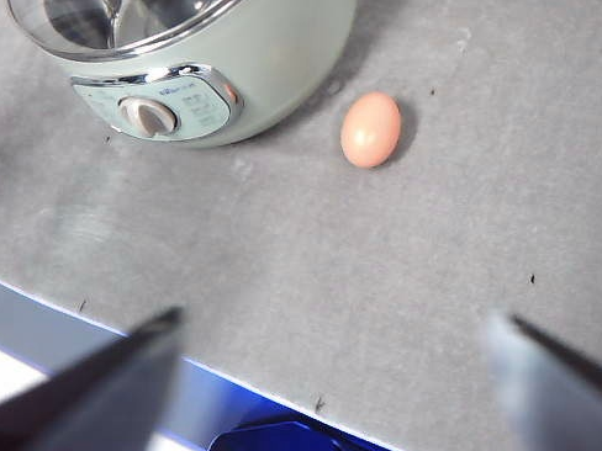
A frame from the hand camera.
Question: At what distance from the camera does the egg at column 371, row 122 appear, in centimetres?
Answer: Somewhere near 39.5 cm.

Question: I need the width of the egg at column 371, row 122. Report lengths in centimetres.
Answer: 4.2 cm, roughly.

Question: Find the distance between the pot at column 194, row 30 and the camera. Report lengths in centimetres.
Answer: I'd say 34.0 cm.

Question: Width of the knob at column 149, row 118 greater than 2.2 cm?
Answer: yes

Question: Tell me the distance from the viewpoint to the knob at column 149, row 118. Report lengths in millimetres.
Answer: Close to 385 mm.

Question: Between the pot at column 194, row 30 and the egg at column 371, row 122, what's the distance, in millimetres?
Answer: My estimate is 133 mm.

